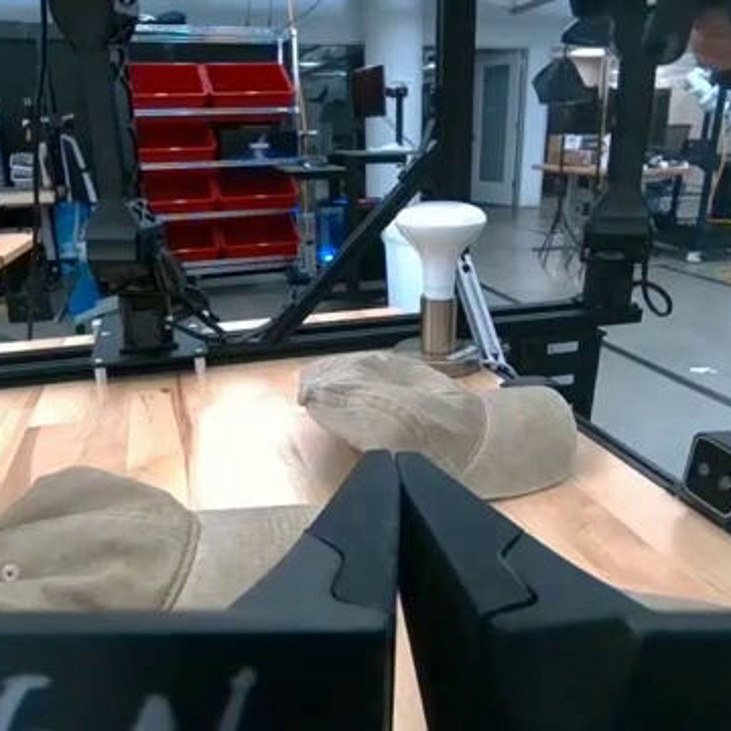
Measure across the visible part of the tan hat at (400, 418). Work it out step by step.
Actual size ≈ 21.3 cm
Edge pixels: (298, 396), (572, 455)
Size in pixels = √((572 − 298)² + (455 − 396)²) = 280 px
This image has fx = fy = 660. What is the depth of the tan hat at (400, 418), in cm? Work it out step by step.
Distance = focal length × actual size / size in pixels = 660 × 21.3 / 280 = 50.2 cm
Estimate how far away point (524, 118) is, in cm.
512.5
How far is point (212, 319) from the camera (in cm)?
79.4
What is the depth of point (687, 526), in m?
0.429
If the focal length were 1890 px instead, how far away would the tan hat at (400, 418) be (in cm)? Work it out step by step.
Distance = focal length × actual size / size in pixels = 1890 × 21.3 / 280 = 143.8 cm
